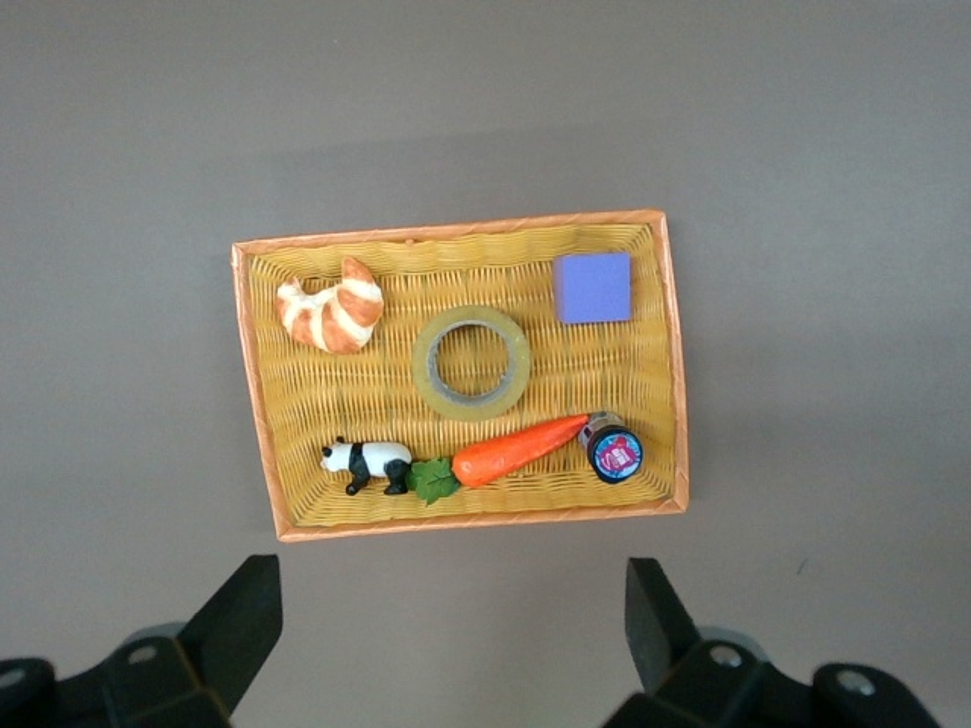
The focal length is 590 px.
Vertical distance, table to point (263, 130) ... 0.0 cm
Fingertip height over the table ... 44.1 cm
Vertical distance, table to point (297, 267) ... 2.5 cm
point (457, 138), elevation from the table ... 0.0 cm
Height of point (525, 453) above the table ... 3.1 cm
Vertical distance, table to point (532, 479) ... 1.6 cm
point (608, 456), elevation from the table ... 8.9 cm
